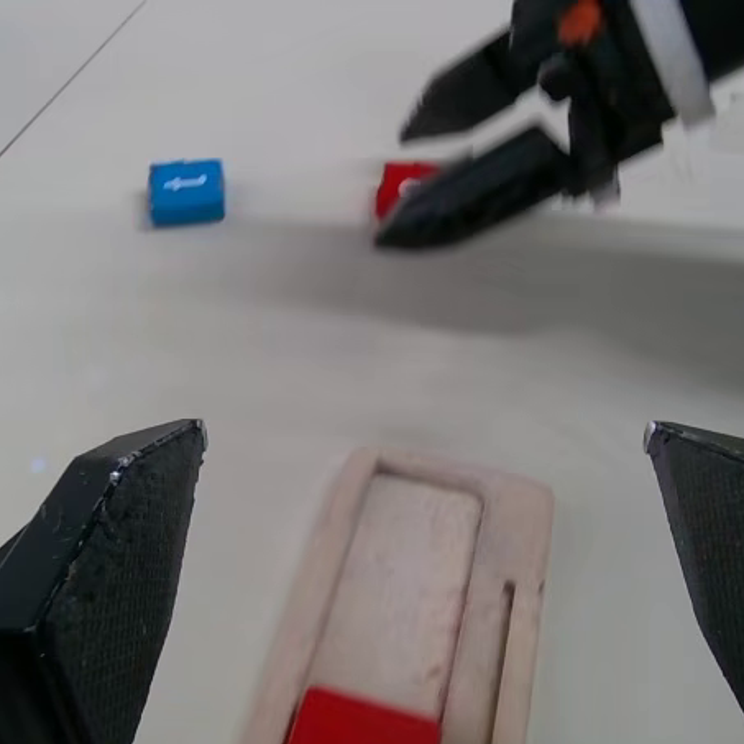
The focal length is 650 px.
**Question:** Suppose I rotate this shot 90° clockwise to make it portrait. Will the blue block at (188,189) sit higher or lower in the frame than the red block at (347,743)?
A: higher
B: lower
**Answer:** A: higher

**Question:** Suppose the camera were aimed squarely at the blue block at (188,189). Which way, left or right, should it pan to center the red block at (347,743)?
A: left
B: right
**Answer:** B: right

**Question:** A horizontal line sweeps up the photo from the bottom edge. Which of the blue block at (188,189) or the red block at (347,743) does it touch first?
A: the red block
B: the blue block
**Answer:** A: the red block

